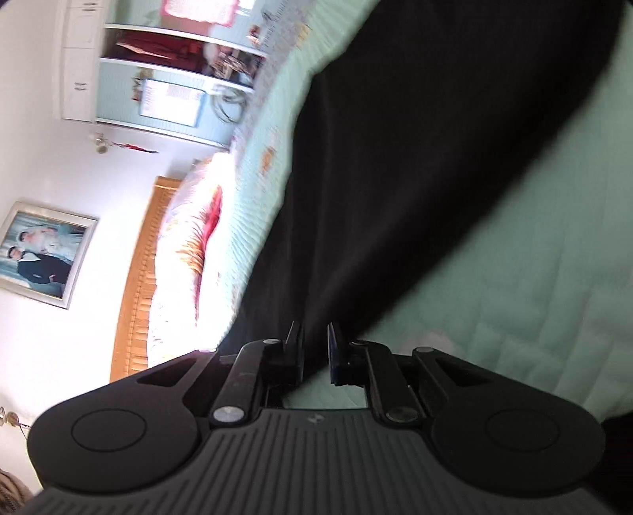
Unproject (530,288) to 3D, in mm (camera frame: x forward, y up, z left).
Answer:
(98, -12, -86)

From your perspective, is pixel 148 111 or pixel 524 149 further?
pixel 148 111

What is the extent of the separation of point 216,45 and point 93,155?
58.67 inches

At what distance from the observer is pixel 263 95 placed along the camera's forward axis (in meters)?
1.071

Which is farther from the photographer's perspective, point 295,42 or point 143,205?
point 143,205

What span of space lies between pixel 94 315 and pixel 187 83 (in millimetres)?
2072

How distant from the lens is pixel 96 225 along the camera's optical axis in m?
1.755

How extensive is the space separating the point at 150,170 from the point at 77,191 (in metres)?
0.712

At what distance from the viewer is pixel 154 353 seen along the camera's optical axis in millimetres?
1149

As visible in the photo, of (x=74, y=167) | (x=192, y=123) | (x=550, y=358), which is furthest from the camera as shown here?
(x=192, y=123)

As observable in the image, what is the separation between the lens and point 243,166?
1.005 meters

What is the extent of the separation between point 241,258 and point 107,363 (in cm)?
146.2

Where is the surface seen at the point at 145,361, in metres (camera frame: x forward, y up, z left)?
(1.378, -0.572, 0.973)

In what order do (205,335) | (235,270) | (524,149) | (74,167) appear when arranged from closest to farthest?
(524,149), (235,270), (205,335), (74,167)

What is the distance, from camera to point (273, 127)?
0.661 m

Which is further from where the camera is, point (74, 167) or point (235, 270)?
point (74, 167)

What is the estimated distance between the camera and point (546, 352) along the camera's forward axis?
0.276 feet

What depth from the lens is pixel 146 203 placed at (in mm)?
2055

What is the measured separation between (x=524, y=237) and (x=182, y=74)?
111.88 inches

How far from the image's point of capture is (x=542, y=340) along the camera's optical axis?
8.7cm

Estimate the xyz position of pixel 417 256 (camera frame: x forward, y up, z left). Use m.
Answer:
(0.163, 0.001, -0.056)

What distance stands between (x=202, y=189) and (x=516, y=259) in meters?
1.767

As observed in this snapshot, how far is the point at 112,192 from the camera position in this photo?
6.368 ft
